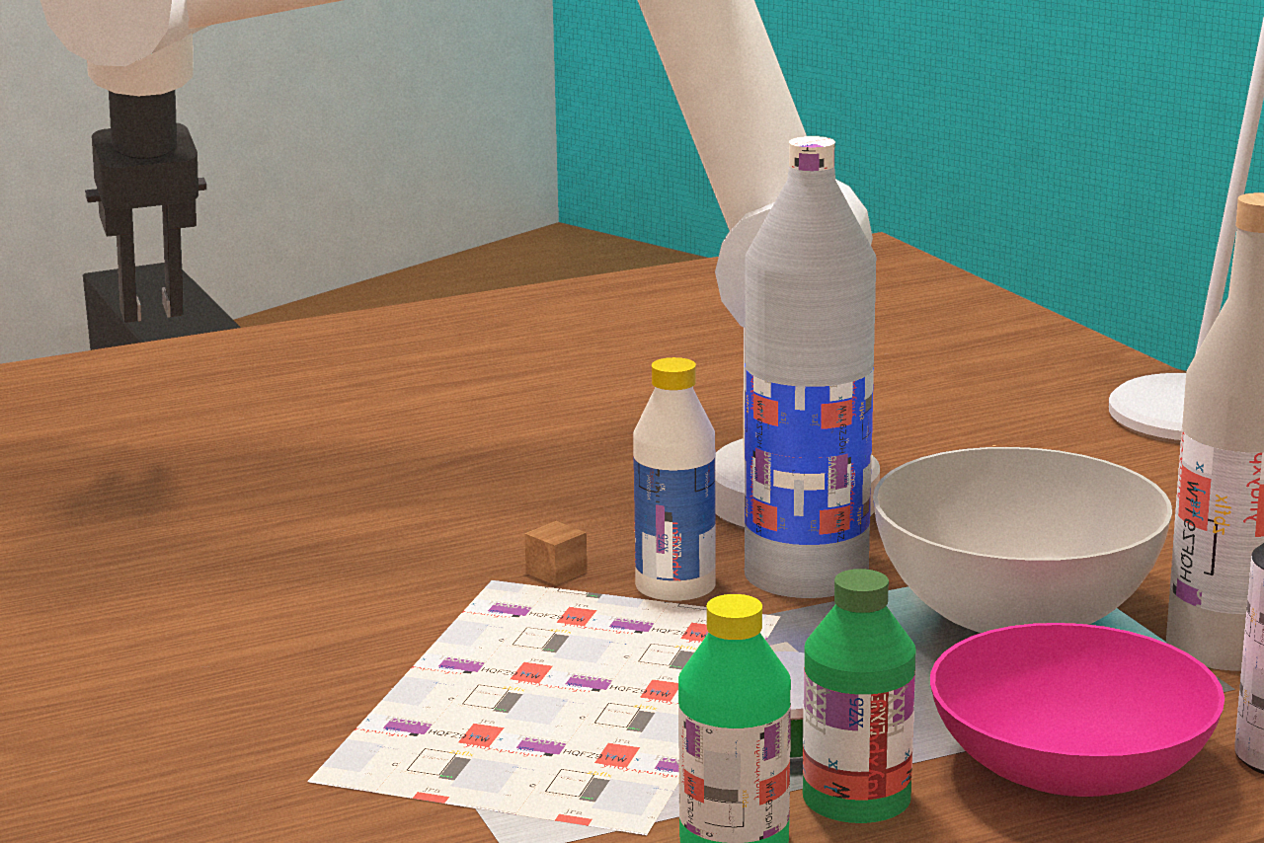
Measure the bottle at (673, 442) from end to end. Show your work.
Real size ≈ 16.9 cm
Edge pixels: (672, 357), (676, 600)
Size in pixels = √((676 - 672)² + (600 - 357)²) = 243 px
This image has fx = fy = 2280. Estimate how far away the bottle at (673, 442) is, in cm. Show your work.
Depth = focal length · real size / size in pixels = 2280 · 16.9 / 243 = 158.6 cm
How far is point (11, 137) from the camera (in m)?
4.43
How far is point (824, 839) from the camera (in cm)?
127.3
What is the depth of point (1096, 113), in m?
4.52
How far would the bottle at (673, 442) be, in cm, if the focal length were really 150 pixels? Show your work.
Depth = focal length · real size / size in pixels = 150 · 16.9 / 243 = 10.4 cm
